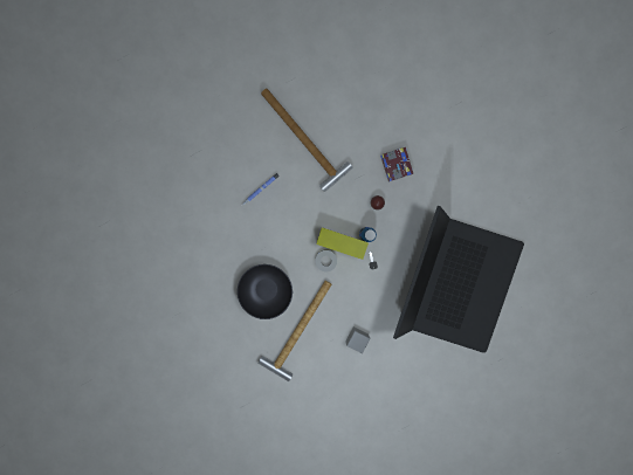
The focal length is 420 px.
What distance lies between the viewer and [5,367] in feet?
4.20

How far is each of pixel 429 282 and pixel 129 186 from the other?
3.126ft

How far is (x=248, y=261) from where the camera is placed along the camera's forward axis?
4.165 ft

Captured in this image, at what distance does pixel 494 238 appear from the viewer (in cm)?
125.5

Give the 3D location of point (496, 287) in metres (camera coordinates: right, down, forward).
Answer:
(0.542, 0.150, 1.260)

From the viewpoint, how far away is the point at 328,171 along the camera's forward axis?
123.8 cm

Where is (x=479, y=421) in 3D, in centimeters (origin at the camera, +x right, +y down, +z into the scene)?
(50.4, 57.1, 128.7)

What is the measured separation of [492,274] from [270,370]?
0.73m

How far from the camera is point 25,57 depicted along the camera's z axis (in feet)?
4.09

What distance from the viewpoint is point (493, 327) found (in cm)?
126.5

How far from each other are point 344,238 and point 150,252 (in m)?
0.59

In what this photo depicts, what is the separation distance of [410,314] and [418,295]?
0.200 ft

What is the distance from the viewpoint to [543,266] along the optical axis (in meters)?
1.27

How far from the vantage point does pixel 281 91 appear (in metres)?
1.25
